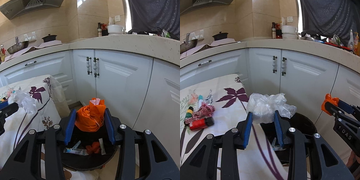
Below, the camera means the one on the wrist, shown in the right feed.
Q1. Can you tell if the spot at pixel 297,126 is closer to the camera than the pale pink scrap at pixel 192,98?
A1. no

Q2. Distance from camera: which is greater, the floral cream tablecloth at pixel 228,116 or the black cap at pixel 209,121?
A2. the floral cream tablecloth

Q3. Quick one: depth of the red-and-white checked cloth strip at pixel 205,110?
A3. 6.4 inches

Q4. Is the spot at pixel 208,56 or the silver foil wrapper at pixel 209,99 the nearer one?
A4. the silver foil wrapper at pixel 209,99

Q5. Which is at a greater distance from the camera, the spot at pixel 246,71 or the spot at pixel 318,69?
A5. the spot at pixel 246,71

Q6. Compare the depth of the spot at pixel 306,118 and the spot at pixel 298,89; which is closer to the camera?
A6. the spot at pixel 306,118

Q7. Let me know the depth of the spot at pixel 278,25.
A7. 30.6 inches

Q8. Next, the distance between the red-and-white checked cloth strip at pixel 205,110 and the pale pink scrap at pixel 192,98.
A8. 4.6 inches

